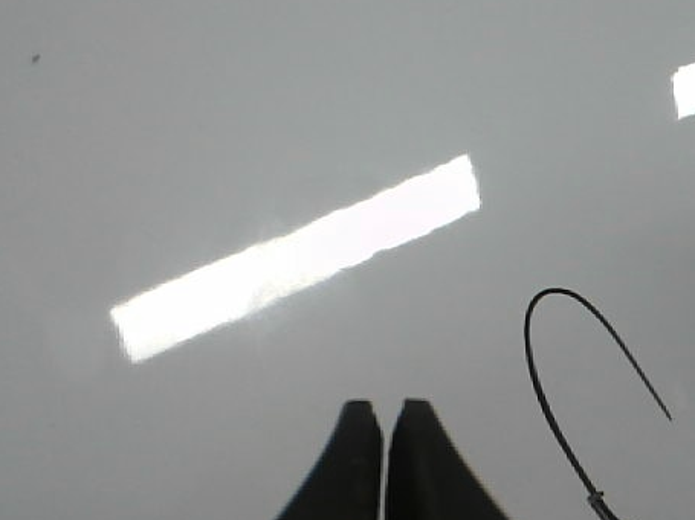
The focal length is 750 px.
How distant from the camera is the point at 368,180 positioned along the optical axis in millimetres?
281

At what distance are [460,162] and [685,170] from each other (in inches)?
3.78

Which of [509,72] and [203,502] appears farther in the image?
[509,72]

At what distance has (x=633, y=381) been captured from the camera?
0.261 metres

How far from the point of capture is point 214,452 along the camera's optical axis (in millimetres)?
231

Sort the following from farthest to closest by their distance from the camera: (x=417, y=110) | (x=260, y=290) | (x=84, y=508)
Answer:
1. (x=417, y=110)
2. (x=260, y=290)
3. (x=84, y=508)

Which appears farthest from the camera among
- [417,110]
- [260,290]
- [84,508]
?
[417,110]

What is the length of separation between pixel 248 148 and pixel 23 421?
11.7 centimetres

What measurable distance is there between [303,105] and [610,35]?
14.4cm

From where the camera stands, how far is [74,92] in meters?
0.279

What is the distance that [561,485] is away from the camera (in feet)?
0.789

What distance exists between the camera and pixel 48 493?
0.221m

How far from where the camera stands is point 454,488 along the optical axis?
0.087 meters

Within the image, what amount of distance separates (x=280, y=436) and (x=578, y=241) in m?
0.134

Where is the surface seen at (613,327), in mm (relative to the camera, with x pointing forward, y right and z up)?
(270, 96, -24)

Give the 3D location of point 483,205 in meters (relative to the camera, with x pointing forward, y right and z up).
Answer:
(0.283, 0.052, 0.021)

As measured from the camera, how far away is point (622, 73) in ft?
1.048

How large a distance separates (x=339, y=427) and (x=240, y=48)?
0.229 m

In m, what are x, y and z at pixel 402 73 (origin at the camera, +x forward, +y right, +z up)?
(0.305, 0.022, 0.076)

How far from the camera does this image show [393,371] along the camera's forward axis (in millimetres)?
250

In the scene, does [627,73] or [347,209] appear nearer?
[347,209]

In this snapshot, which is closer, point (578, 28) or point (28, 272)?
point (28, 272)
